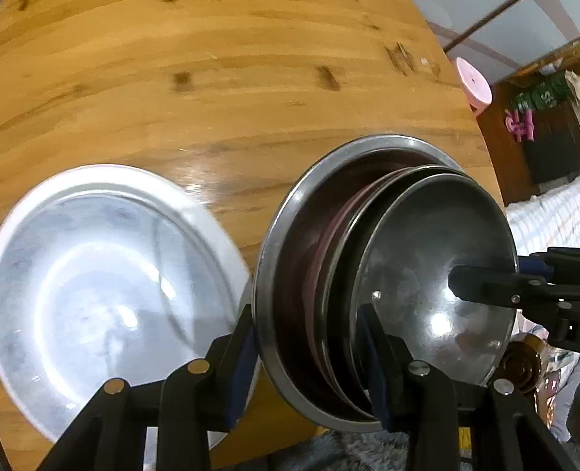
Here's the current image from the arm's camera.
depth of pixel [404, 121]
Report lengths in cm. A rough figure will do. roughly 28 cm
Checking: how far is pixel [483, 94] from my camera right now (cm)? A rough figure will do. roughly 97 cm
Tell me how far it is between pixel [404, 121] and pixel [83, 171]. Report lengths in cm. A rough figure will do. roughly 31 cm
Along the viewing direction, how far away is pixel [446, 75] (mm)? roughly 327 mm
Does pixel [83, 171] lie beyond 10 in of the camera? nope
